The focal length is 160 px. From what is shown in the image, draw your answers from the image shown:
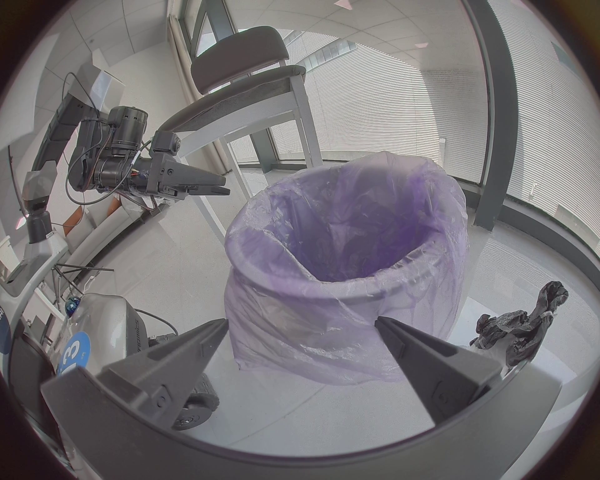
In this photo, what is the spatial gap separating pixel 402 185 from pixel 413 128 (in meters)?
0.573

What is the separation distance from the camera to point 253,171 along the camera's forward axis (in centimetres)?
162.7

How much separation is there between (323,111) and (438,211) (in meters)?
0.910

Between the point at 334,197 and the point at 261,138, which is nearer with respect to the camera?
the point at 334,197

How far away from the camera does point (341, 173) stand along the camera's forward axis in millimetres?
228

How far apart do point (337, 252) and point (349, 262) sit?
0.024 metres

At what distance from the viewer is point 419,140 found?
45.8 cm

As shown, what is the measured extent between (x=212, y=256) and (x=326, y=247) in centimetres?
51.1

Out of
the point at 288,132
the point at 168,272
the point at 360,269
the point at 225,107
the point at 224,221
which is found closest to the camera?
the point at 360,269

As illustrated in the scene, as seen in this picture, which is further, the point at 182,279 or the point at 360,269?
the point at 182,279

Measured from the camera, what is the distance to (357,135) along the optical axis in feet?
2.184

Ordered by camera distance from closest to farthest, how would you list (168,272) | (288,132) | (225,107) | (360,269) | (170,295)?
(360,269), (225,107), (170,295), (168,272), (288,132)

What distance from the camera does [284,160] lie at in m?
1.249

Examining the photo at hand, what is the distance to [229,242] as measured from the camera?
0.139 meters

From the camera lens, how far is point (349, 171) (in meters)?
0.218

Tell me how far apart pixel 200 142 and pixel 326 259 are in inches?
14.83

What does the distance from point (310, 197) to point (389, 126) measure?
594 millimetres

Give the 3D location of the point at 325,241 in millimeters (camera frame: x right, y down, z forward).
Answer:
(41, 3, 247)

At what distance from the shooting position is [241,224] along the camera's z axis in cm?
15.7

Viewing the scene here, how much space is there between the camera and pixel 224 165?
6.871 ft

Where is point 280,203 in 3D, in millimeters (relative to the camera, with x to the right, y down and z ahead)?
(-28, -56, 246)

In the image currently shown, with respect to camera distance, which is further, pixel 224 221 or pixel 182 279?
pixel 224 221

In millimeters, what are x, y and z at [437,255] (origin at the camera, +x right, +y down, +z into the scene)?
(83, 9, 78)
